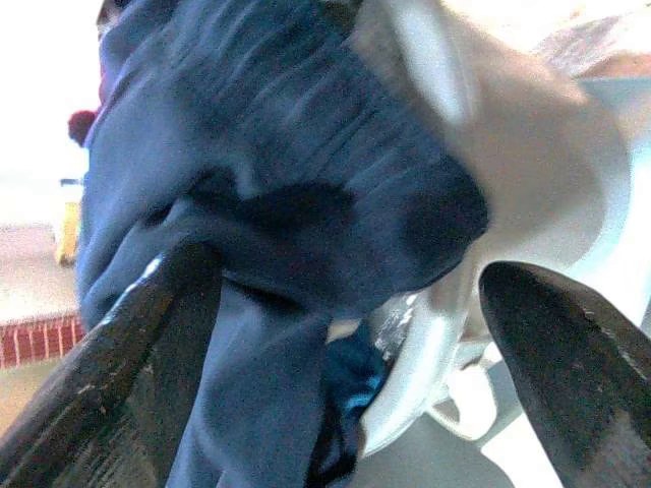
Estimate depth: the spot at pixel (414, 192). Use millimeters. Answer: around 102 mm
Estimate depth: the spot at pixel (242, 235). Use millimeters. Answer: around 105 mm
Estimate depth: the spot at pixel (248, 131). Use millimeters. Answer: around 112 mm
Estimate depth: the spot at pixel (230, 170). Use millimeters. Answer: around 112 mm
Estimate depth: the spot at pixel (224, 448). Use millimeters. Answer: around 117 mm
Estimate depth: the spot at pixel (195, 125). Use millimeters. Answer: around 115 mm
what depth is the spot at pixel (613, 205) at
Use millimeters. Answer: around 348 mm
